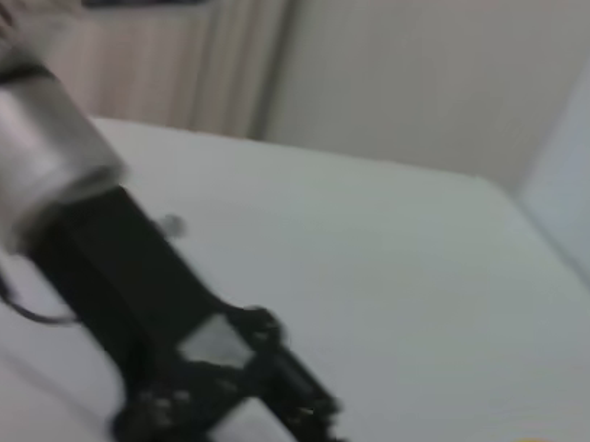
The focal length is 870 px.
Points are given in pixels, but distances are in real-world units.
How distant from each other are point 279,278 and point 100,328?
0.766 feet

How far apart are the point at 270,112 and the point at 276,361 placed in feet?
4.238

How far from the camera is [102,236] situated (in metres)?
0.288

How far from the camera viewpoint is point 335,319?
49.8 cm

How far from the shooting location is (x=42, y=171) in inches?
10.88

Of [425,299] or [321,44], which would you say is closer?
[425,299]

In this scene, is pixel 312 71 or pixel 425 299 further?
pixel 312 71

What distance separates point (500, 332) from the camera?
540mm

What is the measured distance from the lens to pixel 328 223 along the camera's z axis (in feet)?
1.923

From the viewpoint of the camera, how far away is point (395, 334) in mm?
504

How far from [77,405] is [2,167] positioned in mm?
146

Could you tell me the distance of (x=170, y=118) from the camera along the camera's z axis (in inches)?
60.57

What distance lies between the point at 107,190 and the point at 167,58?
1211 mm

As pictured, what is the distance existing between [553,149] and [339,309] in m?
0.270

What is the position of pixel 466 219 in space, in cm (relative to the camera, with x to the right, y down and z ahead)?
(12.8, -0.1, 65.8)

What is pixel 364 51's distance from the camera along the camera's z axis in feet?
4.206

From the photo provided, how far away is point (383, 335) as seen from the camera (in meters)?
0.499

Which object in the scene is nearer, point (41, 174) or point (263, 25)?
point (41, 174)

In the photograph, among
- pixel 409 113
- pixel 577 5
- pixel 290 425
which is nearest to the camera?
pixel 290 425

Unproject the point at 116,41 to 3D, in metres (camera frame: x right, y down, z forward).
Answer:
(-0.291, -0.294, 1.447)

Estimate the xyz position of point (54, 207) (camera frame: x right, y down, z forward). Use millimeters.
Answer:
(-76, -4, 280)

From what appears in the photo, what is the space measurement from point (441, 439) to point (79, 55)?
1.171 m

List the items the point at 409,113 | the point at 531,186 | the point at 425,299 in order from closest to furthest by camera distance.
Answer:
the point at 425,299 < the point at 531,186 < the point at 409,113
